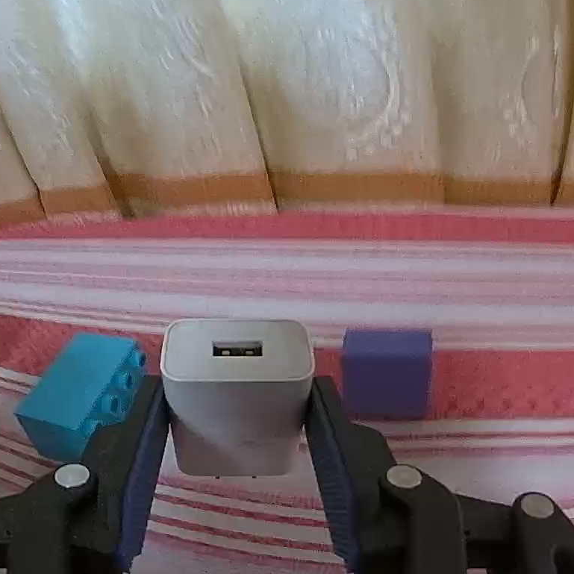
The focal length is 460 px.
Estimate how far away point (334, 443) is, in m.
0.088
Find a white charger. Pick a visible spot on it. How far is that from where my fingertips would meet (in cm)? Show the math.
Where the fingertips would meet: pixel (237, 396), depth ≈ 12.9 cm
White charger: pixel (238, 391), depth ≈ 10.6 cm
Forward = object depth − fingertip depth = 10.6 − 12.9 = -2.3 cm
Right of the fingertips ≈ 0.0 cm
Down from the fingertips ≈ -0.8 cm
Distance = √(forward² + right² + down²) = √((-2.3)² + 0.0² + (-0.8)²) = 2.4 cm
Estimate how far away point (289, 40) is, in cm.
33.1
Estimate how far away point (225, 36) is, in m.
0.334
